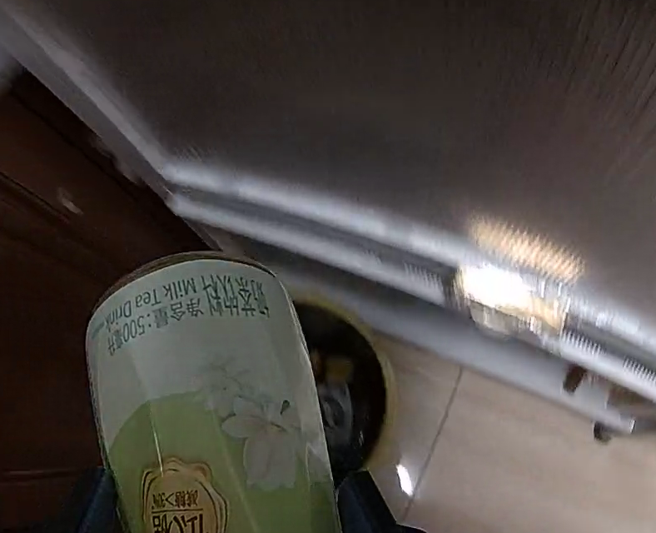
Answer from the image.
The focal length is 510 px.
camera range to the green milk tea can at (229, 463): 10.6 cm.
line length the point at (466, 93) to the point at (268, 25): 9.3 cm.
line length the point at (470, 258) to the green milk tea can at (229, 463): 28.1 cm.
